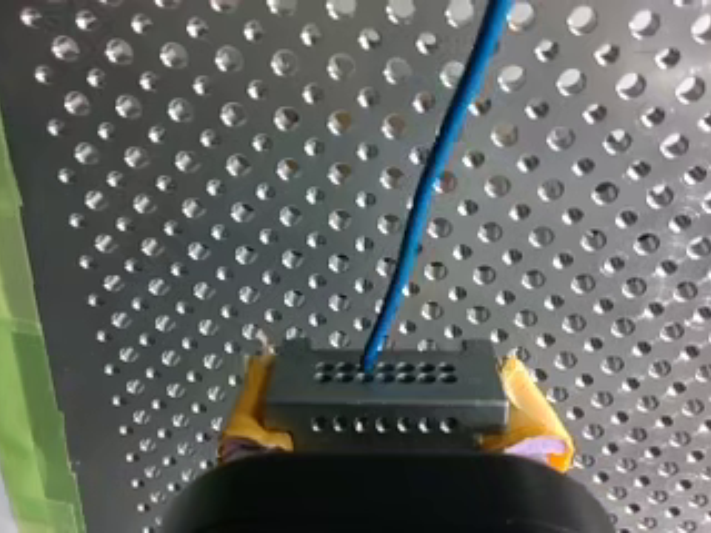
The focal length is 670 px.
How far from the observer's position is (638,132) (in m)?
0.238

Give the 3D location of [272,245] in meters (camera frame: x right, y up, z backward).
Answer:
(-0.035, 0.009, -0.280)

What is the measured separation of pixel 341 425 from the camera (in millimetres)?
114

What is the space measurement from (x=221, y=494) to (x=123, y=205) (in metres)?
0.219

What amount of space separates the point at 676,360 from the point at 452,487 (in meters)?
0.242

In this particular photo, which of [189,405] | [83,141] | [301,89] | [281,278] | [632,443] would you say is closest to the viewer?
[301,89]

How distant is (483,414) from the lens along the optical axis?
0.110m

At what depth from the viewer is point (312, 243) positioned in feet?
0.916

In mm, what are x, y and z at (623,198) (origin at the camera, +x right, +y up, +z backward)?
(101, 26, -251)

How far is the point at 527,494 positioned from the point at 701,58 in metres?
0.197

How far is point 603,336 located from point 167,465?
0.233 meters

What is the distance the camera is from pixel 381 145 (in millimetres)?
252

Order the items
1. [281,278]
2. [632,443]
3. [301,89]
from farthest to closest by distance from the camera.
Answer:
[632,443]
[281,278]
[301,89]

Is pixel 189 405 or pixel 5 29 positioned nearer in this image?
pixel 5 29

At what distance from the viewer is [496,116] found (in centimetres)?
24.1

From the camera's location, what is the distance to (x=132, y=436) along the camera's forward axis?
1.148ft

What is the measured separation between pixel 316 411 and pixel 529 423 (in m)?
0.036

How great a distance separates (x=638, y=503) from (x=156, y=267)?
26.2 cm

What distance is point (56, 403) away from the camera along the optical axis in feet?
1.127

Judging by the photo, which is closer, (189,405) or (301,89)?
(301,89)

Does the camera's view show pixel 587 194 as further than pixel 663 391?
No

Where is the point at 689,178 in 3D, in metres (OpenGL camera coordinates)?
(0.124, 0.032, -0.246)

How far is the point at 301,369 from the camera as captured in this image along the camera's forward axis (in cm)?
12.0
